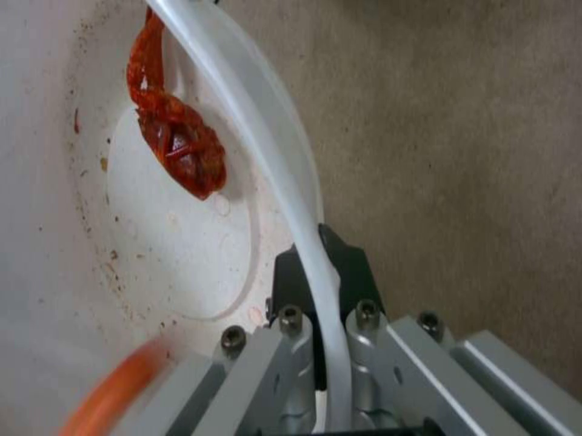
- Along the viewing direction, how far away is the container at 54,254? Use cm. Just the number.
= 18.5
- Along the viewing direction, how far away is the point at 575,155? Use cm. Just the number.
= 56.9
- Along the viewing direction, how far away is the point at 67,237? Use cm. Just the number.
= 18.7
